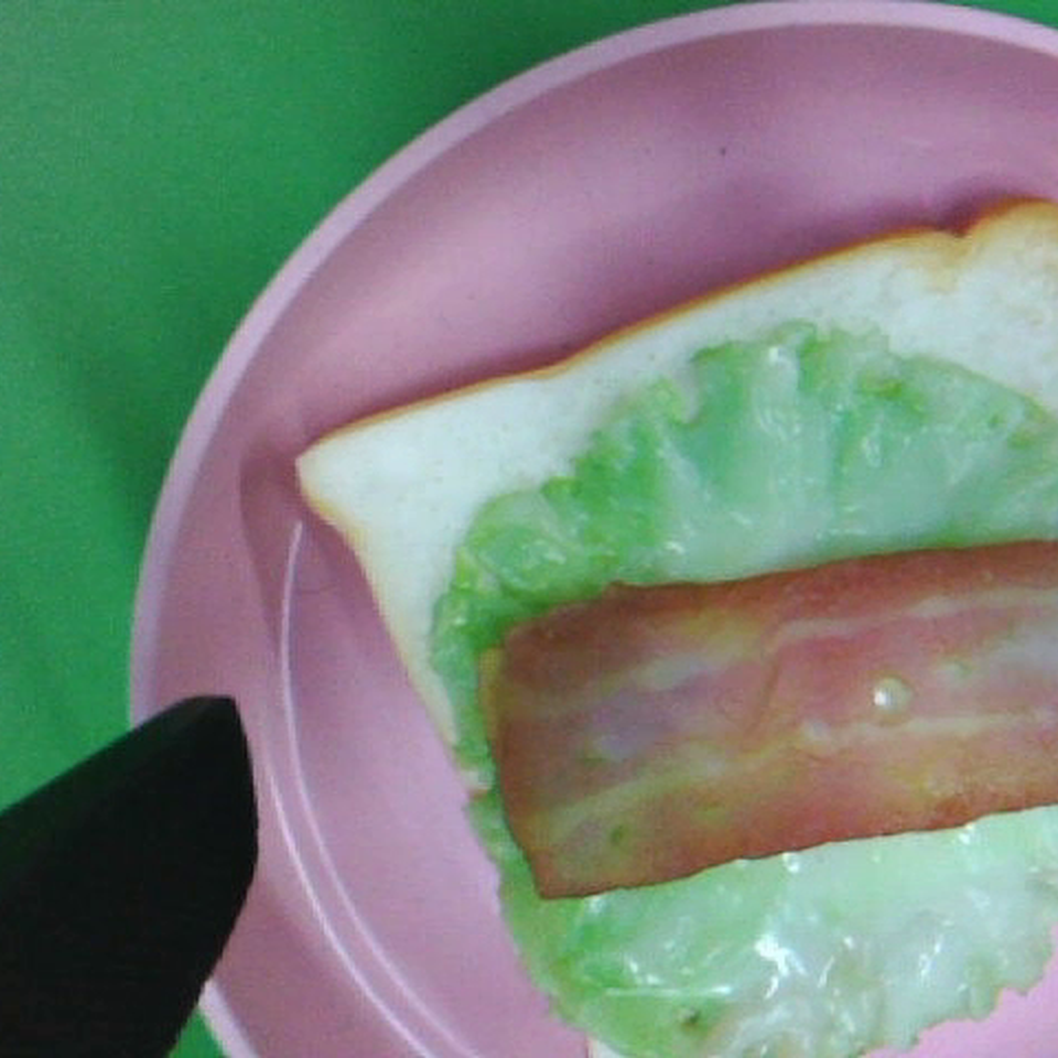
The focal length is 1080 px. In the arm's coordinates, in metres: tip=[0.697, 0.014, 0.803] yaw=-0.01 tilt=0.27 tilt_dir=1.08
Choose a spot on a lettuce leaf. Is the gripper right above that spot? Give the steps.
Lettuce leaf: at (801, 446)
Going straight down, the gripper lands at: (647, 665)
Offset right in the picture ≈ 0.024 m
Offset up in the picture ≈ 0.031 m
Picture right, in the arm's axes = (cos(yaw), sin(yaw)) = (cos(-0.01), sin(-0.01)) = (1.000, -0.010)
Picture up, in the arm's axes = (-sin(yaw), cos(yaw)) = (0.010, 1.000)
Move = offset right × picture right + offset up × picture up = 0.024 × (1.000, -0.010) + 0.031 × (0.010, 1.000) = (0.024, 0.031) m
Target = tip + move = (0.697, 0.014) + (0.024, 0.031) = (0.721, 0.045) m
Distance to move = √(0.024² + 0.031²) = 0.039 m
Lined up (within 0.02 m)? 0.039 ≥ 0.02, so no
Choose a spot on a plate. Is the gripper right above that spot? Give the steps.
Plate: at (706, 148)
Going straight down, the gripper lands at: (647, 665)
Offset right in the picture ≈ 0.010 m
Offset up in the picture ≈ 0.076 m
Picture right, in the arm's axes = (cos(yaw), sin(yaw)) = (cos(-0.01), sin(-0.01)) = (1.000, -0.010)
Picture up, in the arm's axes = (-sin(yaw), cos(yaw)) = (0.010, 1.000)
Move = offset right × picture right + offset up × picture up = 0.010 × (1.000, -0.010) + 0.076 × (0.010, 1.000) = (0.011, 0.076) m
Target = tip + move = (0.697, 0.014) + (0.011, 0.076) = (0.708, 0.090) m
Distance to move = √(0.011² + 0.076²) = 0.077 m
Lined up (within 0.02 m)? 0.077 ≥ 0.02, so no
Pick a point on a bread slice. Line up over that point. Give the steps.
Bread slice: at (1030, 298)
Going straight down, the gripper lands at: (647, 665)
Offset right in the picture ≈ 0.059 m
Offset up in the picture ≈ 0.055 m
Picture right, in the arm's axes = (cos(yaw), sin(yaw)) = (cos(-0.01), sin(-0.01)) = (1.000, -0.010)
Picture up, in the arm's axes = (-sin(yaw), cos(yaw)) = (0.010, 1.000)
Move = offset right × picture right + offset up × picture up = 0.059 × (1.000, -0.010) + 0.055 × (0.010, 1.000) = (0.060, 0.054) m
Target = tip + move = (0.697, 0.014) + (0.060, 0.054) = (0.757, 0.068) m
Distance to move = √(0.060² + 0.054²) = 0.081 m
Lined up to begin with (within 0.02 m)? 0.081 ≥ 0.02, so no
